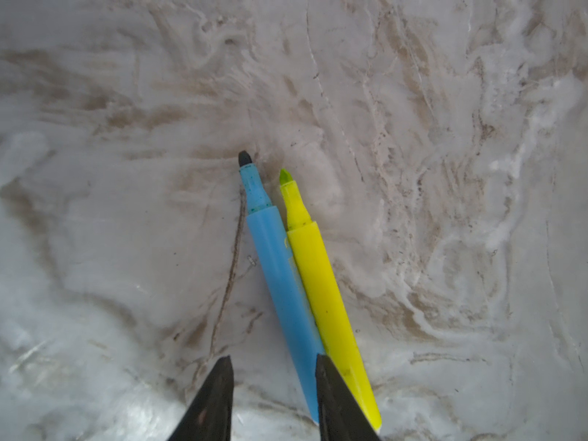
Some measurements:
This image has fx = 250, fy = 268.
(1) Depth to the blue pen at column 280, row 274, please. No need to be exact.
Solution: 11 centimetres
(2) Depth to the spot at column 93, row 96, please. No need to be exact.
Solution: 10 centimetres
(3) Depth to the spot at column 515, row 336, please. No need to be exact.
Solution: 16 centimetres
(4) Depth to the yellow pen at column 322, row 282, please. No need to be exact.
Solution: 11 centimetres
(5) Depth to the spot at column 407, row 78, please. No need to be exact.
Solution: 15 centimetres
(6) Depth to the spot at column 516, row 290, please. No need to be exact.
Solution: 17 centimetres
